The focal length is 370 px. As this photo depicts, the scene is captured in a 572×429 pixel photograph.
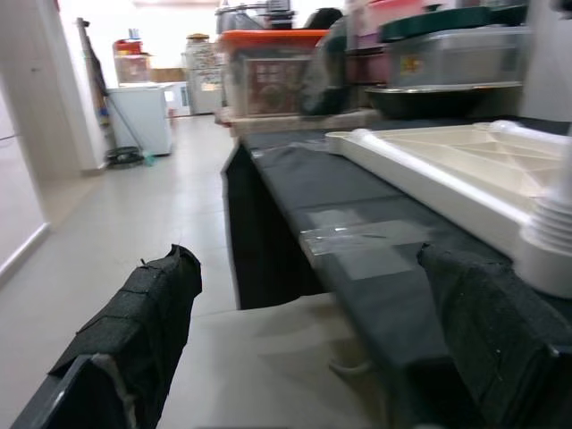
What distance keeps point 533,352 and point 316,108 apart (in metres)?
1.196

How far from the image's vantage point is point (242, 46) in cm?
113.4

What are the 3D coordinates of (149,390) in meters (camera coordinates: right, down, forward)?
(-0.028, 0.035, 0.073)

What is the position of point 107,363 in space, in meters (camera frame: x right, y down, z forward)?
(-0.031, 0.025, 0.062)

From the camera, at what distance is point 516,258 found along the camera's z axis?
0.285 meters

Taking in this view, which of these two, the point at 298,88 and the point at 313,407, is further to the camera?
the point at 298,88

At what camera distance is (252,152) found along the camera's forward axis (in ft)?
2.342

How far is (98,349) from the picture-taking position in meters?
0.063

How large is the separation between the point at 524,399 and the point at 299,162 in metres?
0.567

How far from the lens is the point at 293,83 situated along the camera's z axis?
118.2cm

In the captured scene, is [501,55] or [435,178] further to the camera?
[501,55]

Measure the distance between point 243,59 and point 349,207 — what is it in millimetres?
895

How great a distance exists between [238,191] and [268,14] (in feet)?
2.098

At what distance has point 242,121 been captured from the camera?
1164mm

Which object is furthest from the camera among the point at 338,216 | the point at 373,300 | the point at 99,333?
the point at 338,216

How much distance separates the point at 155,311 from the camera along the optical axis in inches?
3.00

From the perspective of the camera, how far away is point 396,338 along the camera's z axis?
216mm

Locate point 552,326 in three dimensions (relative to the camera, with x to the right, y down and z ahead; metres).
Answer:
(0.046, 0.020, 0.063)

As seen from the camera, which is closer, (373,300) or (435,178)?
(373,300)

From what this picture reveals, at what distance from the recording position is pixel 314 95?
1.188 m

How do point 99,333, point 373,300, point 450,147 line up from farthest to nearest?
1. point 450,147
2. point 373,300
3. point 99,333

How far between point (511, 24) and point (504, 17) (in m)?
0.026

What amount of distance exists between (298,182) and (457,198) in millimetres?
218
